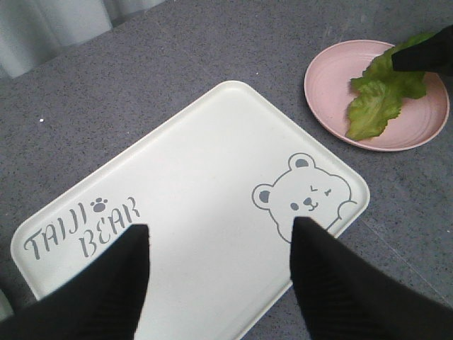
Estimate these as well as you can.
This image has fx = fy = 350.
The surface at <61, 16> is 38 mm above the table.
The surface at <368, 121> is 20 mm above the table.
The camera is 412 mm above the table.
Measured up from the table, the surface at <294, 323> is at 0 mm.
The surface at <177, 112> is 0 mm above the table.
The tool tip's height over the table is 292 mm.
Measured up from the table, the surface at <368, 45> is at 20 mm.
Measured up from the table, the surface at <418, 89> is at 33 mm.
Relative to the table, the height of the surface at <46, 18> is 38 mm.
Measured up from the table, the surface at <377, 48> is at 18 mm.
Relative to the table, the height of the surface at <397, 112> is 23 mm.
